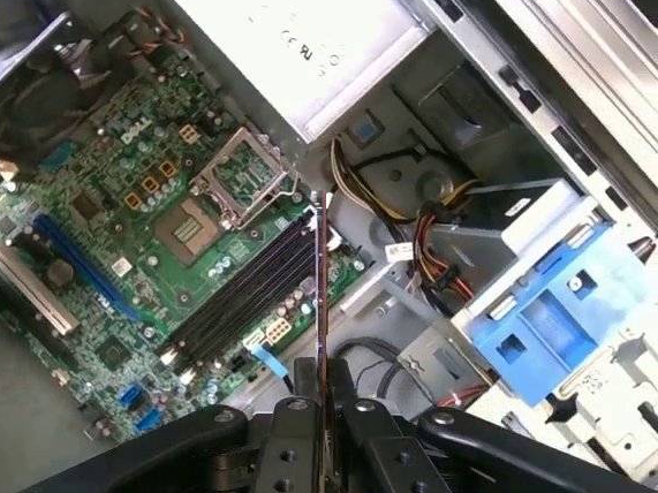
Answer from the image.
The blue drive cage — how wide is it in reality? No need to be exact. Answer: Around 0.04 m
Give me the longest visible dimension of the blue drive cage. No need to be exact. Answer: Around 0.08 m
